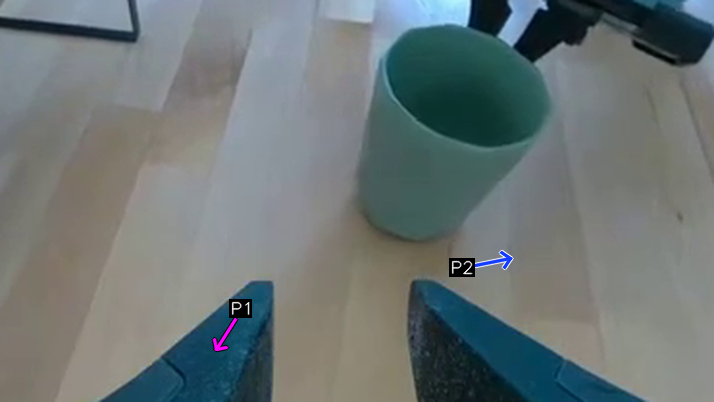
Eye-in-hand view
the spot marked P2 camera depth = 38.8 cm
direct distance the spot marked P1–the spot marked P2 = 33.1 cm
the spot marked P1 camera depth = 7.6 cm
